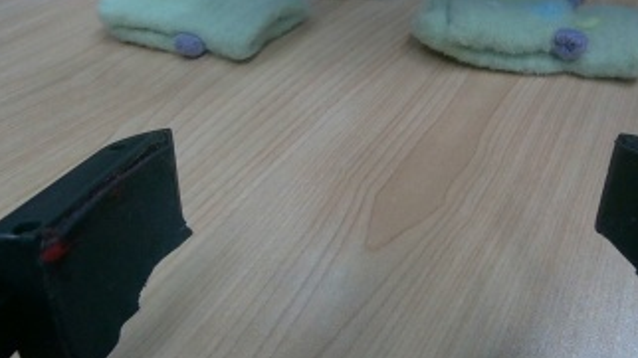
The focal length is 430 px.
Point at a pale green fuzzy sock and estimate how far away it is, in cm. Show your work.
Position in the image: (183, 10)
Opposite edges: (100, 1), (297, 23)
Size in pixels = √((297 − 100)² + (23 − 1)²) = 198 px
Physical size ≈ 11.4 cm
Distance from the camera = focal length × physical size / size in pixels = 430 × 11.4 / 198 = 24.8 cm
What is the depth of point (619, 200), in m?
0.08
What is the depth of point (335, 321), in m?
0.13
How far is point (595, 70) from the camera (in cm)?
21.0
